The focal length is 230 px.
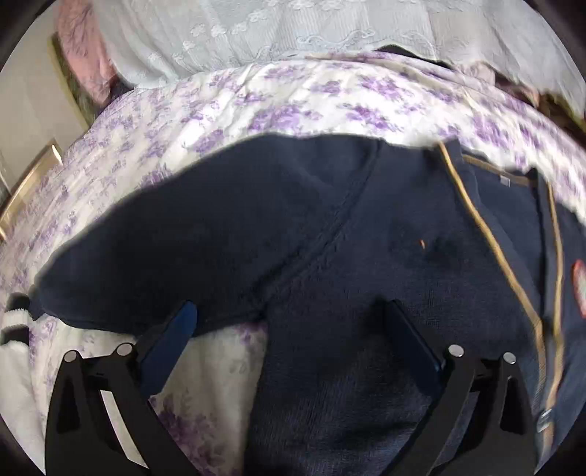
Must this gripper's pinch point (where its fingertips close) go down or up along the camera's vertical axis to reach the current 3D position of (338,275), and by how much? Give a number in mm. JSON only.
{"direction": "up", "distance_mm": 20}

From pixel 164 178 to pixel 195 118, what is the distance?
11.8 cm

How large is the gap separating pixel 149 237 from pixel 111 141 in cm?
42.6

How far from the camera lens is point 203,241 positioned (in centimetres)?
11.1

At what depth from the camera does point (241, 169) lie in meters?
0.139

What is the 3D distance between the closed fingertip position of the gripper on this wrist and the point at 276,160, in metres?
0.088

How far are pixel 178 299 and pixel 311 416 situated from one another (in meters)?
0.080

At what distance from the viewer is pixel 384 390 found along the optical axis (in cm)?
6.8

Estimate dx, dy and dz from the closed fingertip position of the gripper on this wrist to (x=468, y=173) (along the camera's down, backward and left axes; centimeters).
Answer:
(-8.9, -0.2, -14.4)

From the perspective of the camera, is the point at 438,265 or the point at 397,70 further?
the point at 397,70

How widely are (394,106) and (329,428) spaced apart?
0.944 ft

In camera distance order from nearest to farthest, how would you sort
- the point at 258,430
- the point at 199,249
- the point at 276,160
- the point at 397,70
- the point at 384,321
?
the point at 258,430 → the point at 384,321 → the point at 199,249 → the point at 276,160 → the point at 397,70

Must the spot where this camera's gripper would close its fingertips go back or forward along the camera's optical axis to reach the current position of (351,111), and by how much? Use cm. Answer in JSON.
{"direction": "forward", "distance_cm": 6.5}

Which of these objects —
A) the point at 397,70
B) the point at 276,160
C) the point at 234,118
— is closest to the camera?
the point at 276,160

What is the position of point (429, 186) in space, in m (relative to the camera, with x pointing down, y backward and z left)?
(-0.037, -0.128, -0.095)

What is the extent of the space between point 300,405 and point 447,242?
11.1cm

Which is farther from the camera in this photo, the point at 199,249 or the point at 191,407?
the point at 199,249

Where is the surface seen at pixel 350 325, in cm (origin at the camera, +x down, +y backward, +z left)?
(3.4, -8.5, -2.5)

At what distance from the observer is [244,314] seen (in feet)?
0.297

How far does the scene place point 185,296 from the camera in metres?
0.099

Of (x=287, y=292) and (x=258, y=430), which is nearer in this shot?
(x=258, y=430)

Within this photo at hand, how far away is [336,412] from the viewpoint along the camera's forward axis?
0.213ft

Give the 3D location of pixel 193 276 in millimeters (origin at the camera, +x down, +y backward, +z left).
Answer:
(17, -102, 47)

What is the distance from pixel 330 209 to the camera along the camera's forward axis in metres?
0.116

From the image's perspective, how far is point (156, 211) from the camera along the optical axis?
0.429 feet

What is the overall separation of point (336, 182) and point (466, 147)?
16.8cm

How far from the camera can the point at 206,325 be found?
91 mm
